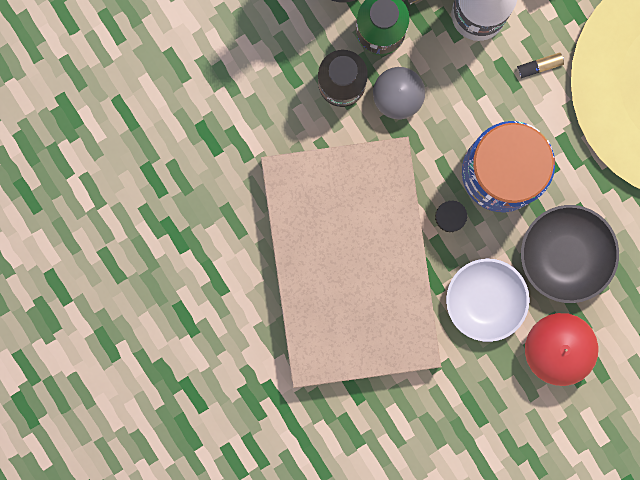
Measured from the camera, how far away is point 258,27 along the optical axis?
2298 mm

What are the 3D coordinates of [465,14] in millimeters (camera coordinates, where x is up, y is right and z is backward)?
(234, 151, -2172)

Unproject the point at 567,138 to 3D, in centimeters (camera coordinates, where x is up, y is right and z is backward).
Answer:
(11.1, 27.1, -229.3)

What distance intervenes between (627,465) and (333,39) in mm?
564

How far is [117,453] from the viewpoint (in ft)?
7.486

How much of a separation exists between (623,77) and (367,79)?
0.280m

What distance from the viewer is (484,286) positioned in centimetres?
228.4

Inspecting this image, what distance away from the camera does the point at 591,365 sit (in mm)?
2230

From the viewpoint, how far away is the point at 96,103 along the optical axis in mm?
2295

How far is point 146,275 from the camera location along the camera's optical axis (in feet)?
7.508

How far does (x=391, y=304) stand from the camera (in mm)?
2251

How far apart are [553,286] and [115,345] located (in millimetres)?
481

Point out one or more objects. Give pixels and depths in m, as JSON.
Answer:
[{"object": "box", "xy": [350, 262], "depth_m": 2.252}, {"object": "bowl", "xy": [487, 300], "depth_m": 2.283}]

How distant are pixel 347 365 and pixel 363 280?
0.304 ft

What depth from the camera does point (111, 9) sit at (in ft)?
7.543
